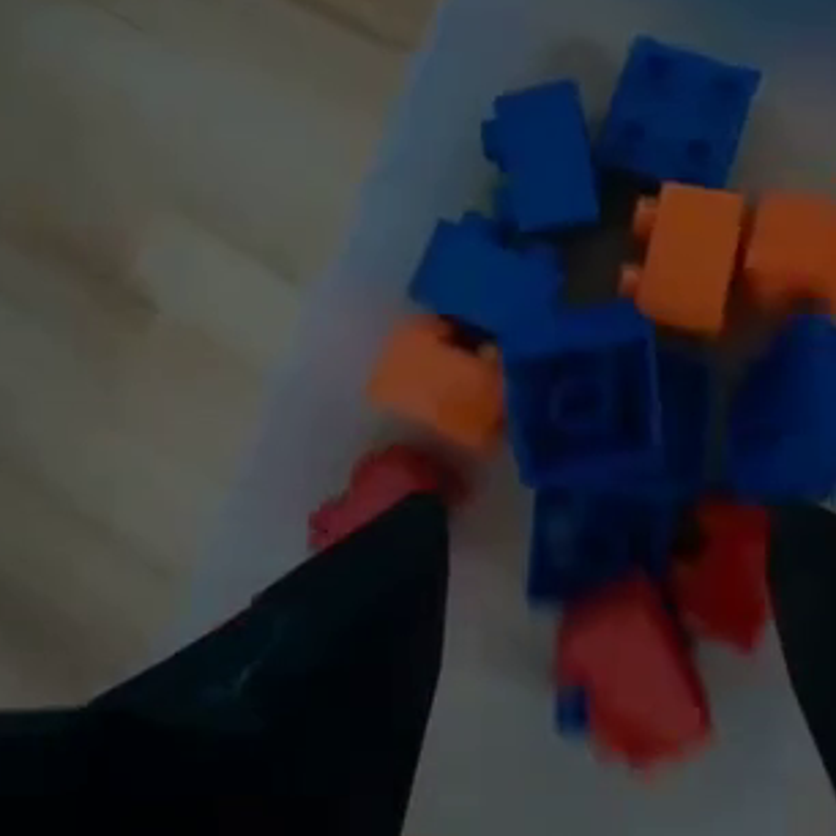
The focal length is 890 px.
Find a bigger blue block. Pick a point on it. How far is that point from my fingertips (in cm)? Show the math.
Where the fingertips would meet: at (621, 526), depth ≈ 10.9 cm
Bigger blue block: at (575, 356), depth ≈ 18.6 cm
Ahead = object depth − fingertip depth = 18.6 − 10.9 = 7.7 cm
Right of the fingertips ≈ -0.2 cm
Down from the fingertips ≈ -2.2 cm
Total distance = √(ahead² + right² + down²) = √(7.7² + (-0.2)² + (-2.2)²) = 8.0 cm
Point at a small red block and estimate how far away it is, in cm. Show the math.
Location: (722, 575)
Opposite edges: (719, 501), (719, 640)
Span in the image = 640 − 501 = 139 px
Real span ≈ 3.1 cm
Distance from the camera = focal length × real span / span in the image = 890 × 3.1 / 139 = 19.8 cm
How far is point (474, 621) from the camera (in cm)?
24.0
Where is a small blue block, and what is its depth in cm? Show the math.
Location: (684, 94)
Opposite edges: (614, 97), (739, 136)
Span in the image = √((739 − 614)² + (136 − 97)²) = 131 px
Real span ≈ 3.1 cm
Distance from the camera = focal length × real span / span in the image = 890 × 3.1 / 131 = 21.1 cm
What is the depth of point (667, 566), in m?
0.206
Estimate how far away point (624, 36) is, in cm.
22.9
